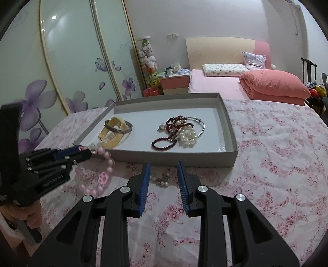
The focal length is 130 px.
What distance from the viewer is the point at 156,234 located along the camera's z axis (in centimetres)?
11.1

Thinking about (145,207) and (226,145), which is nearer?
(145,207)

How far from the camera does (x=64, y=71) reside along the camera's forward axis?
75.5 centimetres

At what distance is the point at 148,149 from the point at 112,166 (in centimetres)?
7.3

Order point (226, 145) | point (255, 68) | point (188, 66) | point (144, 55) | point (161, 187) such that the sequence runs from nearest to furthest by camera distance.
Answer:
point (161, 187), point (226, 145), point (255, 68), point (144, 55), point (188, 66)

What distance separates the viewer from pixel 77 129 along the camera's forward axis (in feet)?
1.24

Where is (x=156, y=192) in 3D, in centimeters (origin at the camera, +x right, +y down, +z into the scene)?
(-1.1, 8.0, 15.9)

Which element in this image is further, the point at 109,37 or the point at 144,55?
the point at 144,55

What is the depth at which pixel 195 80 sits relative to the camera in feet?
4.67

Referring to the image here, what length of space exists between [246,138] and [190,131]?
10.6cm

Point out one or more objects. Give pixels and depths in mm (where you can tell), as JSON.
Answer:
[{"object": "wardrobe door", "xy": [53, 17]}, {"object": "grey tray", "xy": [231, 134], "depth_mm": 180}]

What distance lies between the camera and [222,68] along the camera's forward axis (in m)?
1.42

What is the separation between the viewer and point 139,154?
18.3 cm

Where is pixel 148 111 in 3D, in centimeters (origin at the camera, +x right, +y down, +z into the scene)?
(-4.4, -6.3, 35.0)

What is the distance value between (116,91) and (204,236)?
1718 mm

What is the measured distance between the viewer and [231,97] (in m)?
0.96

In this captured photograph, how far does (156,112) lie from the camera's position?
0.33 meters

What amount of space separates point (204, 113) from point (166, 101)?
113 millimetres
